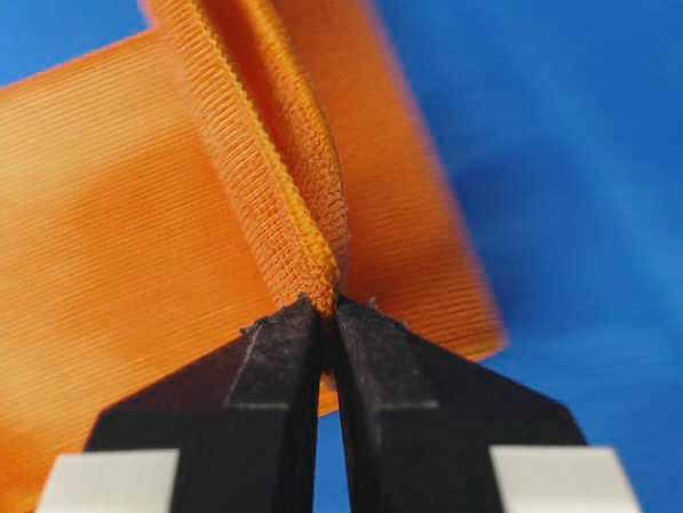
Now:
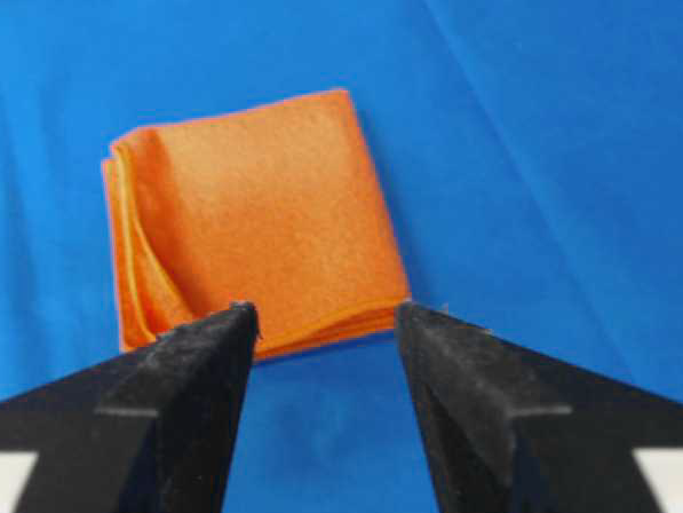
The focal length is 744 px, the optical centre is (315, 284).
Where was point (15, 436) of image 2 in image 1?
on the gripper
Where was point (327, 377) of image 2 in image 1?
hidden
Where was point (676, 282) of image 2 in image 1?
out of view
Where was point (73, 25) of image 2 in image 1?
out of view
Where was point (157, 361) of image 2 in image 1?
on the gripper
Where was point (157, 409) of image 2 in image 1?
on the gripper
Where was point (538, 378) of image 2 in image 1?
on the gripper
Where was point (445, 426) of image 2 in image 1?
on the gripper
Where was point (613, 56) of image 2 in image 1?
out of view
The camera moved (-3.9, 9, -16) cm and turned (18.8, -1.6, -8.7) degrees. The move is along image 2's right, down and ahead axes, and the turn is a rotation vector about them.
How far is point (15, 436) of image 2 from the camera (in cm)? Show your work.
Same point in image 1: it moves with the camera, so can't triangulate
Depth ≈ 8.8 cm
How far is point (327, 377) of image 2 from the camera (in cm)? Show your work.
Same point in image 1: hidden, so can't triangulate
Depth ≈ 36.8 cm
